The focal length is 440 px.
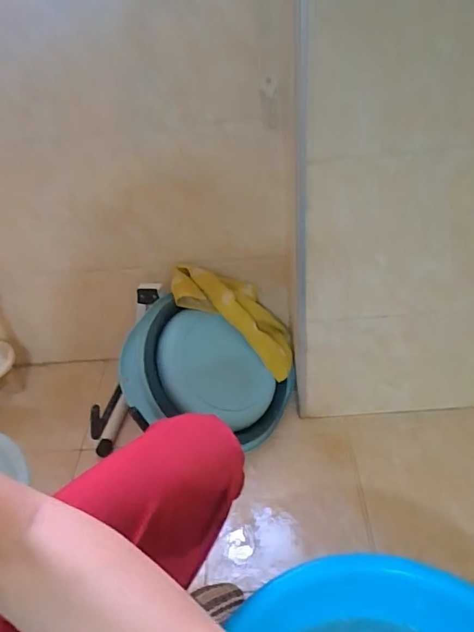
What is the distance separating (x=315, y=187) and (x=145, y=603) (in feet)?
1.829

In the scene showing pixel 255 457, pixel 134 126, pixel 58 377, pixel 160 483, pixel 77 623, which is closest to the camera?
pixel 77 623

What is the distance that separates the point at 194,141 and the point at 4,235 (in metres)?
0.474

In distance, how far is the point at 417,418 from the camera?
0.950m

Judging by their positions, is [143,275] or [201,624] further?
[143,275]

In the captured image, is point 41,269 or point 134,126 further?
point 41,269

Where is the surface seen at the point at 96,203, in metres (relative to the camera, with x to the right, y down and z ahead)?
(-0.298, -0.238, 0.921)

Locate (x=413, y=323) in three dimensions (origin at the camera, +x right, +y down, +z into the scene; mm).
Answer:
(321, 14, 793)

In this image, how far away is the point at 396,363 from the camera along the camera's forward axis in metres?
0.850

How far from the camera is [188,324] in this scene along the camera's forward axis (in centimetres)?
87.5

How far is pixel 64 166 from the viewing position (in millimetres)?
874

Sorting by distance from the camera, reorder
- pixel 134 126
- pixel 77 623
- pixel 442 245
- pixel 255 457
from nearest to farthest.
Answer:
pixel 77 623 → pixel 442 245 → pixel 134 126 → pixel 255 457

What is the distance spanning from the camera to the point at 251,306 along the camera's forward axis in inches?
38.00

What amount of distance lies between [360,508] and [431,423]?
25.2cm

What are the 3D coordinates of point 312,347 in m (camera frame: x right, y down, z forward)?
(0.148, 0.062, 0.852)

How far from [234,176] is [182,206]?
134mm

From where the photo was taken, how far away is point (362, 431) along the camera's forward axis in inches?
36.41

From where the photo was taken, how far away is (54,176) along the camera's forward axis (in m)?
0.884

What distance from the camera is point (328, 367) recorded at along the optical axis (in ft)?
2.849

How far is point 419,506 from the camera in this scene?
809 mm

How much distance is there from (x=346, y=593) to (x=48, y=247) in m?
0.869

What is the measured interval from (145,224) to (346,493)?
2.266 ft
